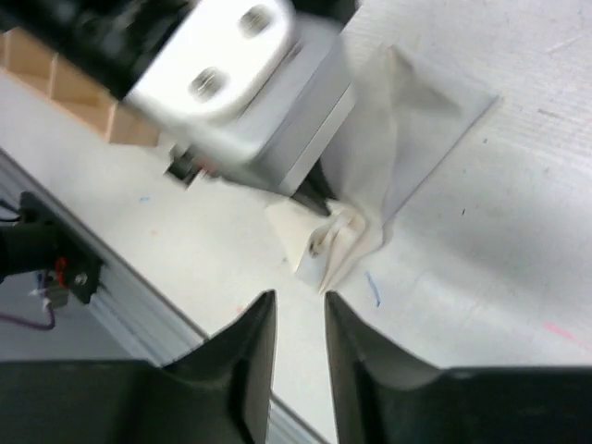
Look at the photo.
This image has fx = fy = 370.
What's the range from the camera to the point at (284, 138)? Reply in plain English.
Looking through the camera, the point at (284, 138) is about 3.5 in away.
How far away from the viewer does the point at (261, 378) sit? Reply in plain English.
The distance from the camera to the point at (261, 378) is 4.3 in.
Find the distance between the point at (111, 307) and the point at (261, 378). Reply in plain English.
Straight-line distance, the point at (111, 307) to the point at (261, 378): 15.5 in.
